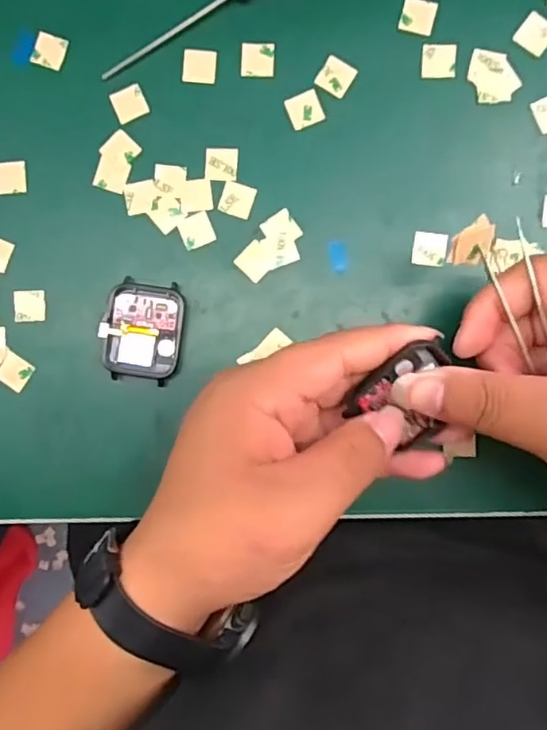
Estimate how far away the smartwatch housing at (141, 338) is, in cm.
28.8
